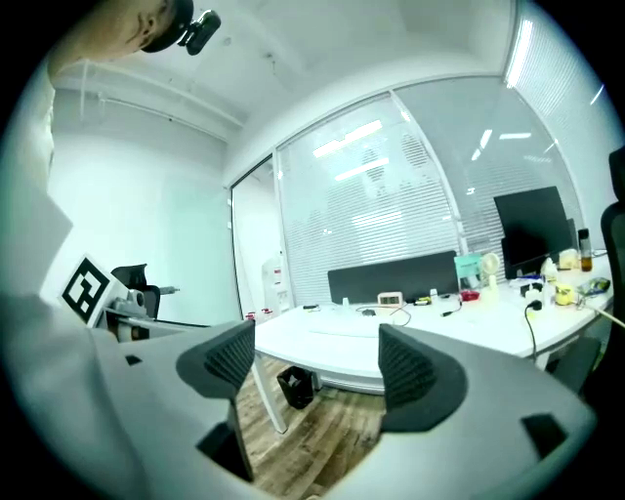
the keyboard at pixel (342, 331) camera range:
0.55 metres.
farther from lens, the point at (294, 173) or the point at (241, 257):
The point at (241, 257).
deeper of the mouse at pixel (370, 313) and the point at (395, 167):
The point at (395, 167).
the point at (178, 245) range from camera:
1.27 metres.
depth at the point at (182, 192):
1.37 metres.
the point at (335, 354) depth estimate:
0.42 metres.
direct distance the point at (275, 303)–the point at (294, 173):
1.90 metres.
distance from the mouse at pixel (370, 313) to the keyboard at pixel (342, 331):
0.18 metres.
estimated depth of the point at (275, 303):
2.26 metres.
